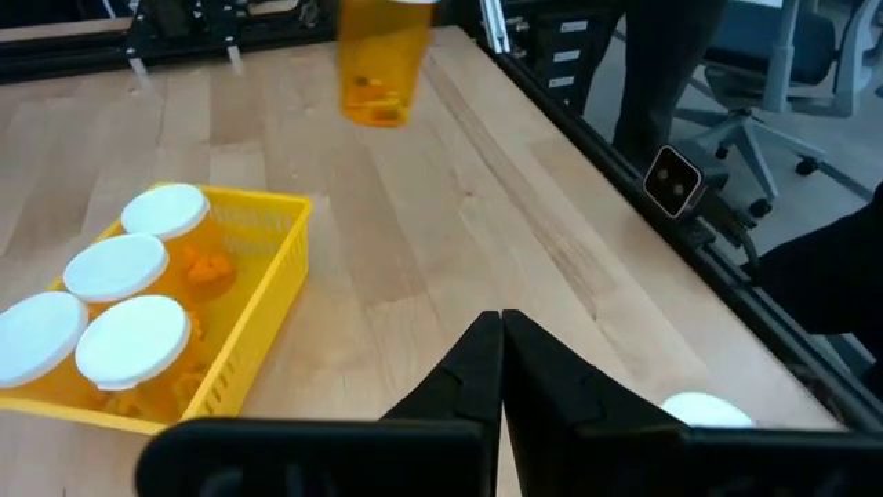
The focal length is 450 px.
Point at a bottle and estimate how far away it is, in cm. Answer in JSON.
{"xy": [384, 25], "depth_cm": 20.1}
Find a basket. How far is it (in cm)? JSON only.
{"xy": [258, 216], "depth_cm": 28.5}
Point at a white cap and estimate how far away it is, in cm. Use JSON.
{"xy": [44, 323], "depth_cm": 19.1}
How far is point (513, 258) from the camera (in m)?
0.324
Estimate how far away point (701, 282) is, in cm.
31.3
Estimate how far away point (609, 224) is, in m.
0.350
